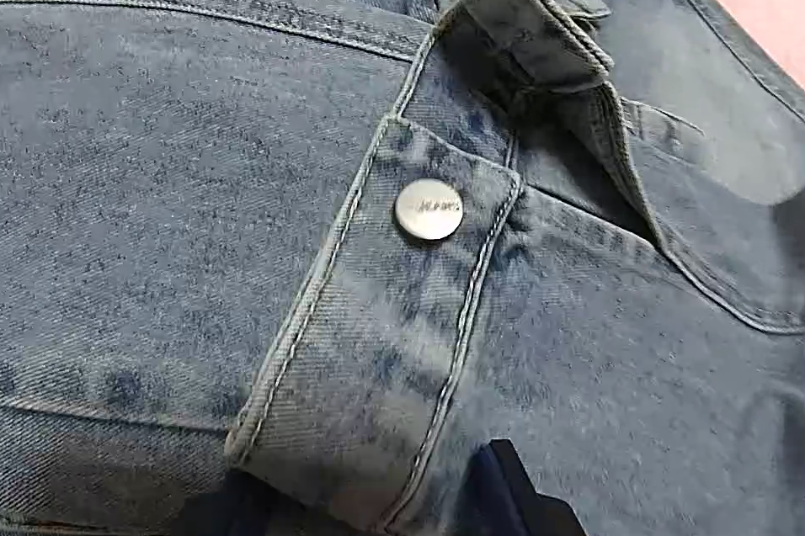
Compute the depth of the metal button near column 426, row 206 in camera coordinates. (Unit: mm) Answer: 135 millimeters
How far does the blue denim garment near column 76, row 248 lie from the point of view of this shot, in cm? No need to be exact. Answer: 12 centimeters
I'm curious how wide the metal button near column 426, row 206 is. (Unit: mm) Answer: 19 millimeters
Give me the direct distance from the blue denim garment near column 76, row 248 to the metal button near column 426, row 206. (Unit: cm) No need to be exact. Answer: 9 centimeters
